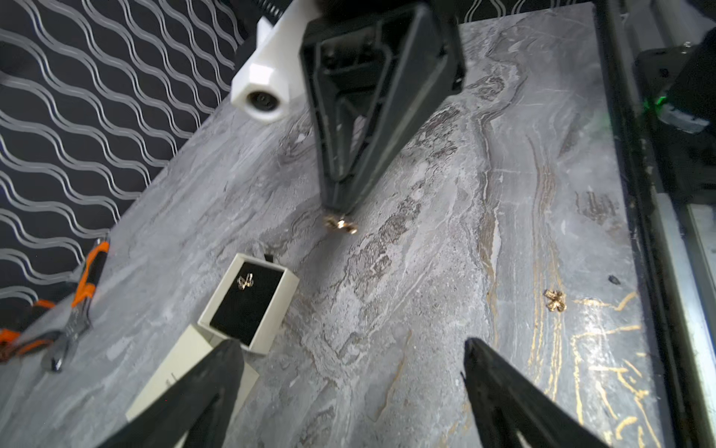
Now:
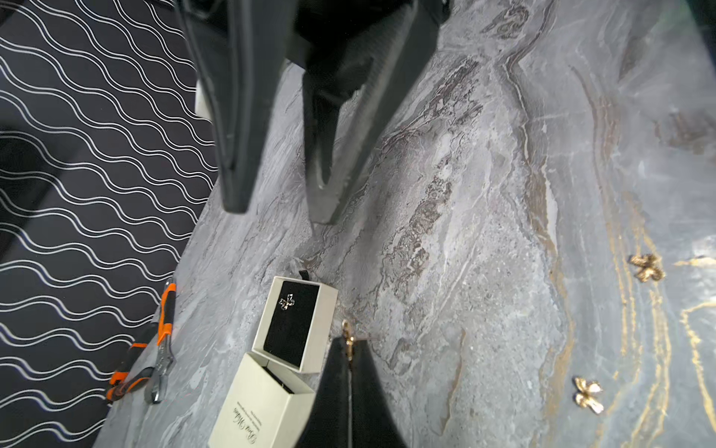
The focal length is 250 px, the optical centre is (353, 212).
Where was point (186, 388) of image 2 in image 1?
[101, 358]
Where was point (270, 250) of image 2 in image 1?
[233, 229]
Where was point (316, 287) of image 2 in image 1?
[279, 272]
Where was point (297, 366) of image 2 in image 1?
[246, 345]
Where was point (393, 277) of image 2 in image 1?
[355, 276]
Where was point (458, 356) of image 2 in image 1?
[402, 353]
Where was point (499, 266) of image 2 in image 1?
[449, 282]
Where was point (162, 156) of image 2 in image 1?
[127, 104]
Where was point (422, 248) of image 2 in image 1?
[386, 255]
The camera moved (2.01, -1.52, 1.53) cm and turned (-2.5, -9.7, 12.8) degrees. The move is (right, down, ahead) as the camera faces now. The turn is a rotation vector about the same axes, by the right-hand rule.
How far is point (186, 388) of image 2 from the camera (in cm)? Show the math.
In image 1: (101, 358)
Lens distortion: small, but non-square pixels can throw off triangulation
Depth by eye: about 34.3 cm
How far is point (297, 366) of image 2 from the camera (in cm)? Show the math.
In image 1: (246, 345)
Lens distortion: small, but non-square pixels can throw off triangulation
Depth by eye: about 23.6 cm
